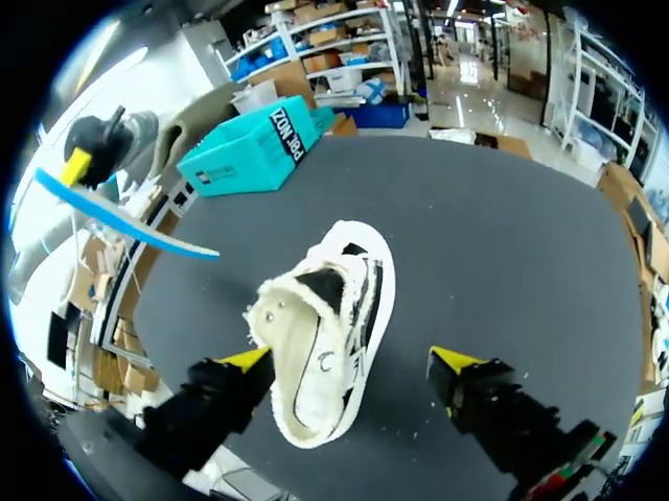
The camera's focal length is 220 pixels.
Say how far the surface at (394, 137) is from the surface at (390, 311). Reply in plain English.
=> Going straight from the surface at (394, 137) to the surface at (390, 311) covers 42cm.
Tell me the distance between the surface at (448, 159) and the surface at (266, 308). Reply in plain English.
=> The surface at (448, 159) and the surface at (266, 308) are 42cm apart.
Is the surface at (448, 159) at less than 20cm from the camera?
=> Nope.
